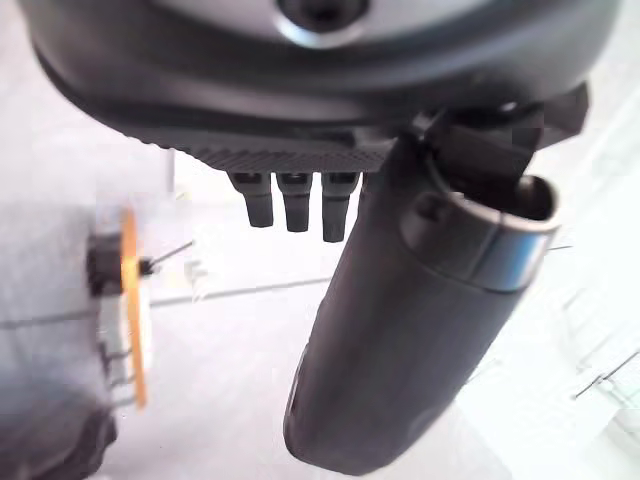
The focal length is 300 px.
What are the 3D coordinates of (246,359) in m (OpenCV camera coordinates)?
(-0.172, 0.252, 0.694)

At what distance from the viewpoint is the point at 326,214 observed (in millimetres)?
161

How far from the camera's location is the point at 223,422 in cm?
77.4

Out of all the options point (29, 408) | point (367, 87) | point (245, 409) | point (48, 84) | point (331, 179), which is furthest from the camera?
point (245, 409)

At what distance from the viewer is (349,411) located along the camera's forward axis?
0.08m

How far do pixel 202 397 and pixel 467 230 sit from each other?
78.8 cm

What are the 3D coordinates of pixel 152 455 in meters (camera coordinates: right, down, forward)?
(-0.399, 0.486, 0.711)

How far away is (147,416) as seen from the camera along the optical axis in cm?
64.3

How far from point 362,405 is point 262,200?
118 millimetres

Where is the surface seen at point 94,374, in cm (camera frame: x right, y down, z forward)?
(-40.8, 22.4, 54.2)

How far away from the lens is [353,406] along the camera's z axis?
3.00 inches

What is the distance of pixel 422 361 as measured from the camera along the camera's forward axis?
0.07 metres

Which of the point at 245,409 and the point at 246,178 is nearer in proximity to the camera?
the point at 246,178

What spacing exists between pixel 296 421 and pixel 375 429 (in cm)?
2.6

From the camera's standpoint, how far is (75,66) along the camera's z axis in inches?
1.94

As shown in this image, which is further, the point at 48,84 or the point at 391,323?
the point at 48,84

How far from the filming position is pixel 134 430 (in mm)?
651

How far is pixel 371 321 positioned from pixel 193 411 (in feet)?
2.61

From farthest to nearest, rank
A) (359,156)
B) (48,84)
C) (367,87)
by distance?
(48,84) → (359,156) → (367,87)

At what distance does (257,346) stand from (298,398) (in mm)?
637

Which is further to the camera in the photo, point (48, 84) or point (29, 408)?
point (29, 408)

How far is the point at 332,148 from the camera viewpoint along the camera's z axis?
62 millimetres

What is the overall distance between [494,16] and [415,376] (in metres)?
0.07
